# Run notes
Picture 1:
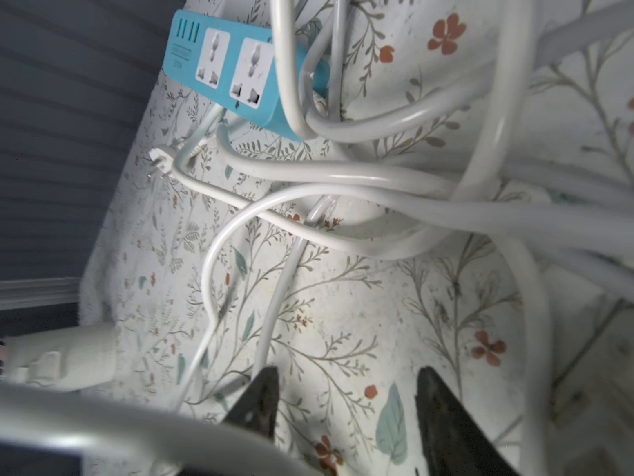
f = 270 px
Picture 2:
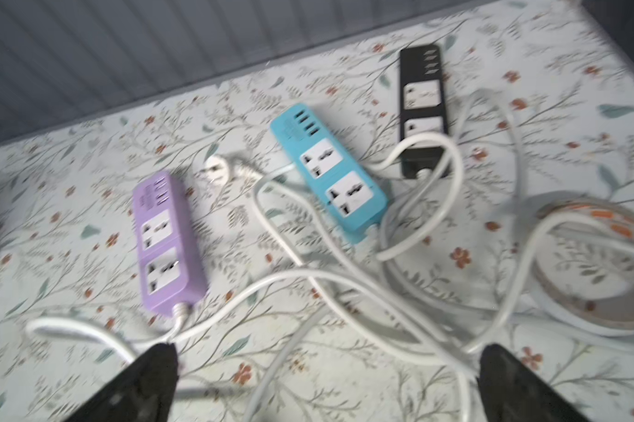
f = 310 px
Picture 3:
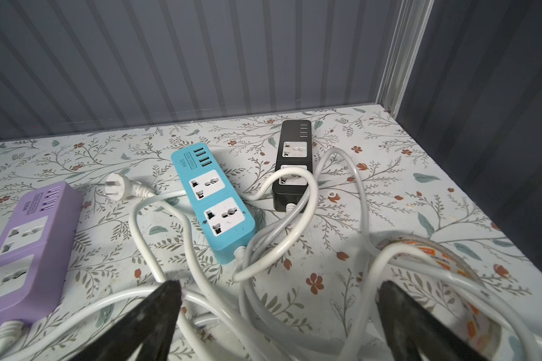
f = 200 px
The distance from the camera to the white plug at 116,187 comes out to 257 mm.
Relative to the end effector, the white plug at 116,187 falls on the left.
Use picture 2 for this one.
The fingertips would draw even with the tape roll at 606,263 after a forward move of 128 mm.
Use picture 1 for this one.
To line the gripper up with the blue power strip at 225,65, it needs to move 83 mm left.
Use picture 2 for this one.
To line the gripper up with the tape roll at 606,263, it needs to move 212 mm right.
